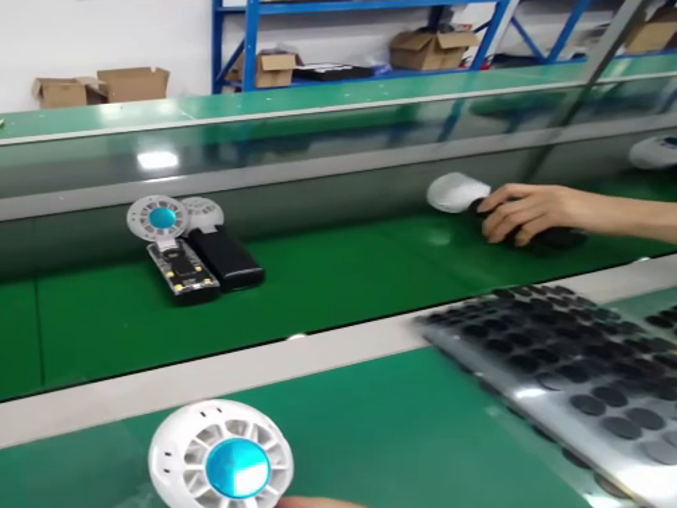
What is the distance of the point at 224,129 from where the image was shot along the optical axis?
3313 millimetres

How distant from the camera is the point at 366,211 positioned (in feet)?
2.01

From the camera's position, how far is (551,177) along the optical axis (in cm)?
173.6

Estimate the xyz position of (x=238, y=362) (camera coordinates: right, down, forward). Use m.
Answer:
(-0.075, 0.113, 0.329)

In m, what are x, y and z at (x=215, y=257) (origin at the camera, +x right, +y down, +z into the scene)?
(-0.115, 0.004, 0.403)

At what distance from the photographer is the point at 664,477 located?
12.30 inches

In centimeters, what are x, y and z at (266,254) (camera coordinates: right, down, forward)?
(-7.6, 0.0, 46.6)

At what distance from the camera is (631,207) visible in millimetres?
525

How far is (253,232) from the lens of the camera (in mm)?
507

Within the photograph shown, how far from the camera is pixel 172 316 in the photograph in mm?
360

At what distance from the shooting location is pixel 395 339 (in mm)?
383

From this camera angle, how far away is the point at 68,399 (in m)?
0.26
